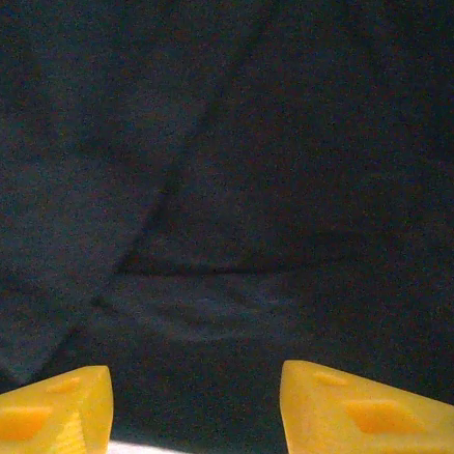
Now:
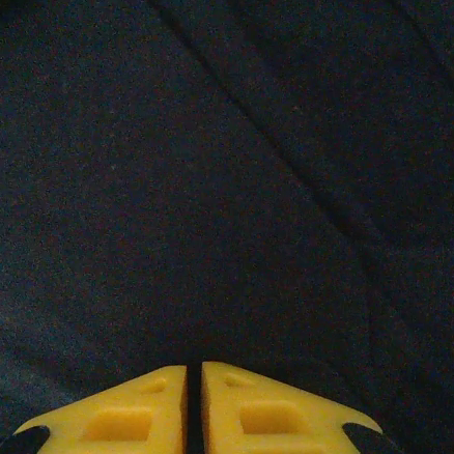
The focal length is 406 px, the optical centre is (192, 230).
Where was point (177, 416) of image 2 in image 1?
on the gripper
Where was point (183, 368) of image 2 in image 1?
on the gripper
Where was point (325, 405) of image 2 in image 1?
on the gripper
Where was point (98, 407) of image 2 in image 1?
on the gripper
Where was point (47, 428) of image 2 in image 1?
on the gripper
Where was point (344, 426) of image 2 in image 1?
on the gripper
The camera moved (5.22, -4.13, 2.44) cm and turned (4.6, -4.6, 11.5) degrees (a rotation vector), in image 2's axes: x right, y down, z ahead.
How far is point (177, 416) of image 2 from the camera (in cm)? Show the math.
Same point in image 1: it moves with the camera, so can't triangulate
Estimated depth ~ 6.7 cm
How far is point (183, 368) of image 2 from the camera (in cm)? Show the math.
Same point in image 1: it moves with the camera, so can't triangulate
Estimated depth ~ 8.6 cm
